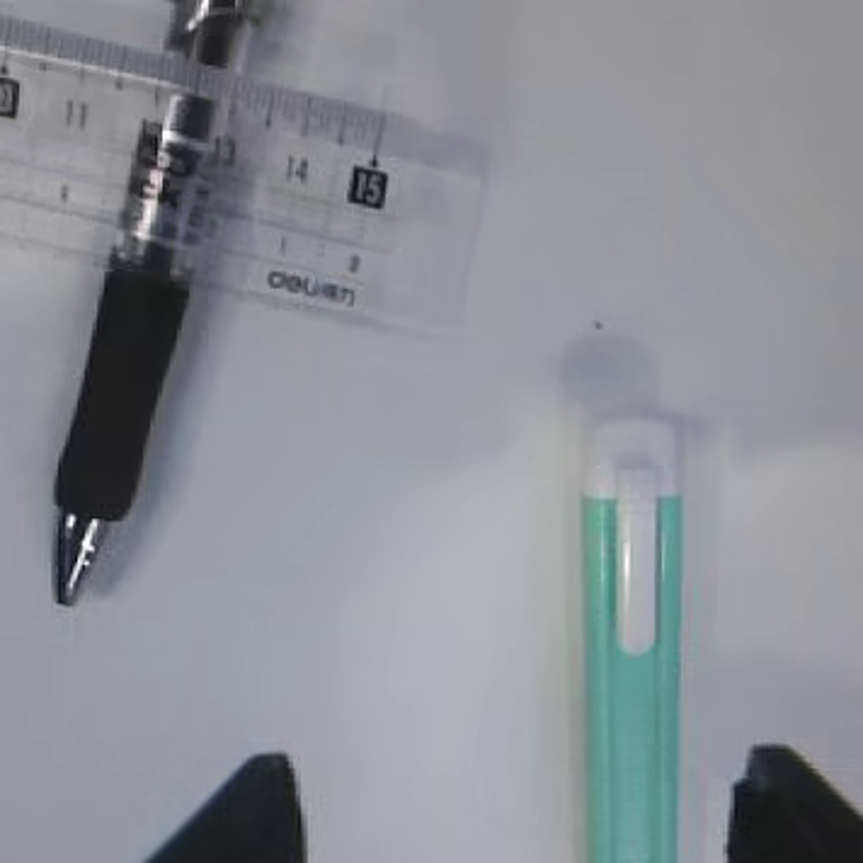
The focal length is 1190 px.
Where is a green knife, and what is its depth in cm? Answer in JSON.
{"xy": [631, 774], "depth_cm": 19.6}
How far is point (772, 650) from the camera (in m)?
0.20
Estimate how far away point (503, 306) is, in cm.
18.4
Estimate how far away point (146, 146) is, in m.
0.17
